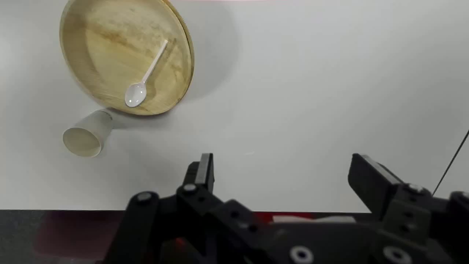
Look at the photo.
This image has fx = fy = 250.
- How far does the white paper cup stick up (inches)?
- 3.9 inches
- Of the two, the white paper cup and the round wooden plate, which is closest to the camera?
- The round wooden plate
